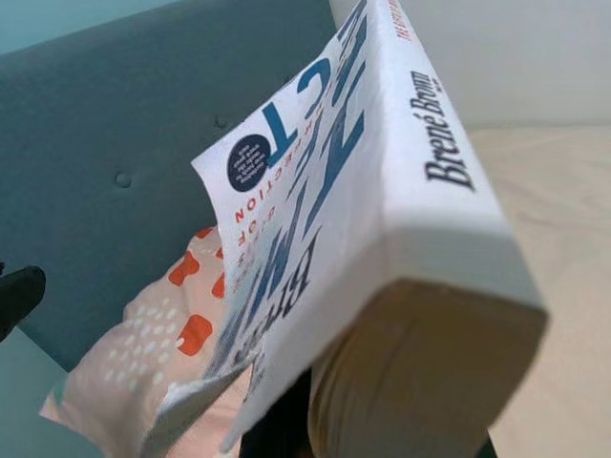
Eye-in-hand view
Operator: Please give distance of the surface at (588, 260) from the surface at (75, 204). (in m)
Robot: I'd say 0.712 m.
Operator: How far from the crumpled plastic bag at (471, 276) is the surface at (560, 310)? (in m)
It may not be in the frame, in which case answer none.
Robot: none
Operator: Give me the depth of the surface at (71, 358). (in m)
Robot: The surface at (71, 358) sits about 0.580 m away.
